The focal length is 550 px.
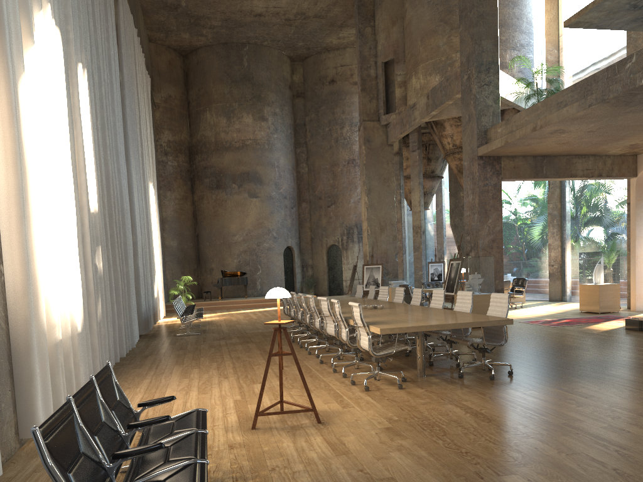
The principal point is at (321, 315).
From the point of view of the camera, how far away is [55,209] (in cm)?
576

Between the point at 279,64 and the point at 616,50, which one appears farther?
the point at 616,50

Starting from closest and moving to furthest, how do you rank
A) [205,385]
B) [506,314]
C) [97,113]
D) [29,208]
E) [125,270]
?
[29,208] → [506,314] → [205,385] → [97,113] → [125,270]

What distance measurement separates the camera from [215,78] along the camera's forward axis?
80.3ft

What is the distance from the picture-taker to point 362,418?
207 inches

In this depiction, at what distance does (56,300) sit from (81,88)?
3.81m

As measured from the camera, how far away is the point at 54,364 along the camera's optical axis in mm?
5398

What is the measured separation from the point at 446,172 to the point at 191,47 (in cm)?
3479

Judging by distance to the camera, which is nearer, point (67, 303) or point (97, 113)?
point (67, 303)

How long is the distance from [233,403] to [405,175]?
17348 millimetres

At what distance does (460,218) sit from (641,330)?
416 inches

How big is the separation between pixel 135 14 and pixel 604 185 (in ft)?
108

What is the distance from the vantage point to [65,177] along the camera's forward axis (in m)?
6.43

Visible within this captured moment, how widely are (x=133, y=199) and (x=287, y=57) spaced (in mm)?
16221

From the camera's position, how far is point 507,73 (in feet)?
51.1

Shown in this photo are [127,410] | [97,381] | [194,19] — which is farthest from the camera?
[194,19]

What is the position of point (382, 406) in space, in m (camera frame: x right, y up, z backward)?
(0.62, -0.93, -5.67)

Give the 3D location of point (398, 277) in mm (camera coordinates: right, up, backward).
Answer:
(2761, 1383, -19808)

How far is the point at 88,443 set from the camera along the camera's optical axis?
9.43ft

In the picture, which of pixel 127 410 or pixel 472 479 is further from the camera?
pixel 127 410

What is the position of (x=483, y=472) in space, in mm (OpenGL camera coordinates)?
(1104, -1070, -3752)

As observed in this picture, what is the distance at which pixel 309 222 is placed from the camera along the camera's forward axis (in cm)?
2750

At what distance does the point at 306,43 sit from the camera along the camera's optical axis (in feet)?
81.2
